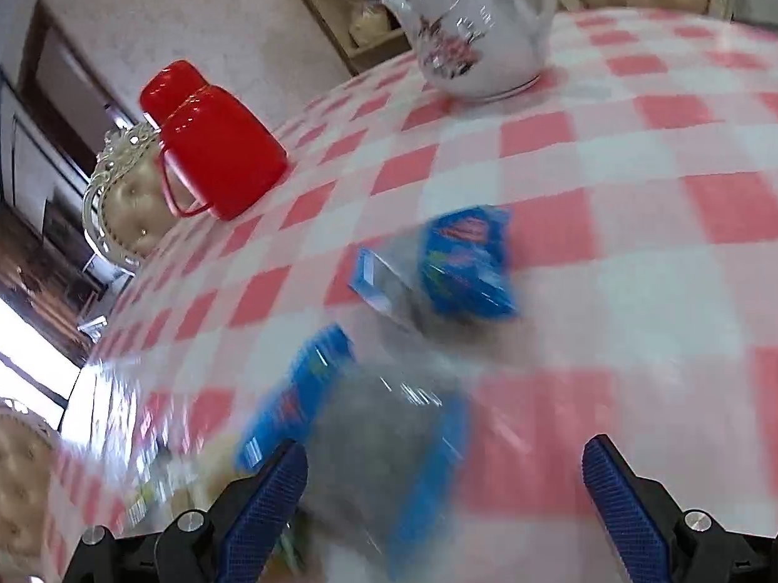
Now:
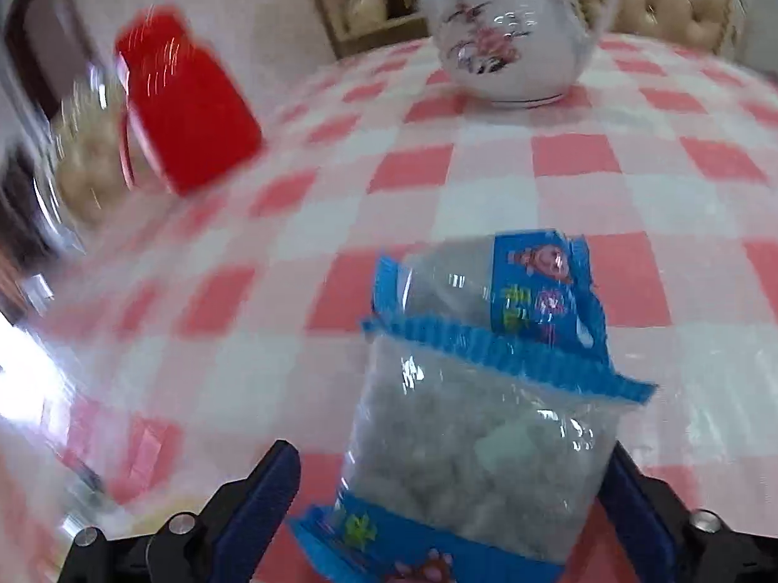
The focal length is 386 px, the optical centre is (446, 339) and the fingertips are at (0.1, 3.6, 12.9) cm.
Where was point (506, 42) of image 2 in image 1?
[466, 47]
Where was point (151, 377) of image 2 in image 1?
[201, 370]
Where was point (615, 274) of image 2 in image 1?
[554, 224]
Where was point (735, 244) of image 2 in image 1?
[676, 183]
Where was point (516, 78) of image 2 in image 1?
[484, 75]
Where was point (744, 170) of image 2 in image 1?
[697, 116]
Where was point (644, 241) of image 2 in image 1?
[584, 195]
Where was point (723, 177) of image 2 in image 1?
[674, 126]
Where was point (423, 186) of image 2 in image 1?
[413, 182]
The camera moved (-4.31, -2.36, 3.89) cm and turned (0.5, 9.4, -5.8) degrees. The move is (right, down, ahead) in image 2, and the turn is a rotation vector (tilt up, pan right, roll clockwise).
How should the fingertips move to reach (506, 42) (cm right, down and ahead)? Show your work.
In image 1: (466, 47)
Lens distortion: noticeable, but triangulation still works here
Corrected for the turn = (466, 47) rotated by (-0.5, -9.4, 5.8) degrees = (432, 53)
Parallax in x = 432 - 506 = -74 px
Pixels from centre = 432 - 446 = -14 px
Depth = (focal length * move right - pixels from centre * move ahead) / parallax = (386 * (-4.31) - (-14) * 3.89) / (-74) = (-1663.66 - (-54.46)) / (-74) = -1609.2 / (-74) = 21.7 cm
Right of the camera: about 4.4 cm
Down from the camera: about -21.6 cm
From the fingertips = (right, down, depth) - fingertips = (4.4, -21.6, 21.7) - (0.1, 3.6, 12.9) = (4.3, -25.2, 8.8) cm
Between the fingers? no
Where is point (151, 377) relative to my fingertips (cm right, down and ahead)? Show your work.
In image 1: (201, 370)
Lens distortion: too large to triangulate
Estimated depth: about 19.0 cm
Right of the camera: about -18.6 cm
Down from the camera: about 2.4 cm
From the fingertips = (right, down, depth) - fingertips = (-18.6, 2.4, 19.0) - (0.1, 3.6, 12.9) = (-18.7, -1.2, 6.1) cm
Between the fingers? no
